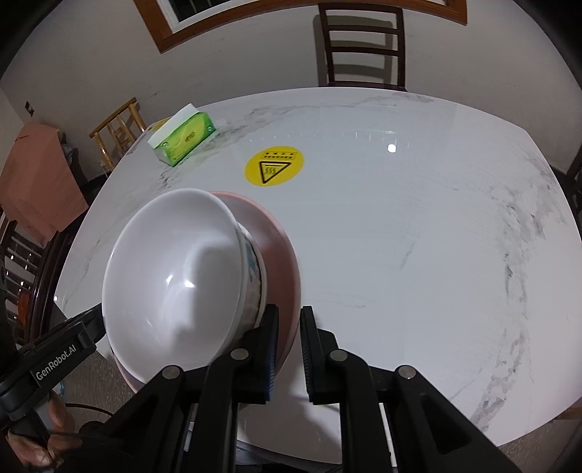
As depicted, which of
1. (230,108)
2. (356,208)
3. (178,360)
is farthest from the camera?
(230,108)

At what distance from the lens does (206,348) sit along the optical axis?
13.8cm

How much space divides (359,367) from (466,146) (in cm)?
44.7

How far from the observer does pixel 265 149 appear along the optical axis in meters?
0.366

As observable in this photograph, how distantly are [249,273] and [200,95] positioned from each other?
1340 mm

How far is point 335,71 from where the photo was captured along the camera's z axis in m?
0.795

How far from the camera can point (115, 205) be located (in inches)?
16.67

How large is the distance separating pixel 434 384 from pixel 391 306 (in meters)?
0.101

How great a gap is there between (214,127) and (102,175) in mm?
2191

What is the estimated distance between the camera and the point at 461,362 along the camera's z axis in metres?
0.160

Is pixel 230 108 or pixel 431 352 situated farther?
pixel 230 108

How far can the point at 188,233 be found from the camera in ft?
0.483

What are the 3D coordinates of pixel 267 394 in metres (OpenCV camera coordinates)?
(-0.007, 0.049, 0.065)

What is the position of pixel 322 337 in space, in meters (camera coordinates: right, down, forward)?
(0.015, 0.037, 0.091)

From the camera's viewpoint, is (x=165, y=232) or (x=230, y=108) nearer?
(x=165, y=232)

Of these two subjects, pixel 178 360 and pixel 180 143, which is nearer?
pixel 178 360

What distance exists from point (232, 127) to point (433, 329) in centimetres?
51.6

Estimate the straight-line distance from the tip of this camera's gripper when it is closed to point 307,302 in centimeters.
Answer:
10.5

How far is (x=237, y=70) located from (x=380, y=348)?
4.117ft

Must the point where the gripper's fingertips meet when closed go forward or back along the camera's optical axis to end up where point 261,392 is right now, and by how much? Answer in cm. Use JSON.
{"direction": "back", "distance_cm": 6.5}

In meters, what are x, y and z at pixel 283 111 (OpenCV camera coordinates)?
(-0.008, -0.311, 0.424)

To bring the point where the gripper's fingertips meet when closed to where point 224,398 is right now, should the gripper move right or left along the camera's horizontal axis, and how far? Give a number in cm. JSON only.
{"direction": "left", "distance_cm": 2.0}

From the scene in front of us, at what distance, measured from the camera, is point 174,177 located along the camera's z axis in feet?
1.297

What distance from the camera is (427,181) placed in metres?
0.267

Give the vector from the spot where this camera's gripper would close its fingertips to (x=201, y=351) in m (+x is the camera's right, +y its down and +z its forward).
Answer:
(-0.061, 0.033, 0.007)

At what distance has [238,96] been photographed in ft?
3.231

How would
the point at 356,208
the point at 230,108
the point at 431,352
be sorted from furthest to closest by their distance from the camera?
the point at 230,108, the point at 356,208, the point at 431,352
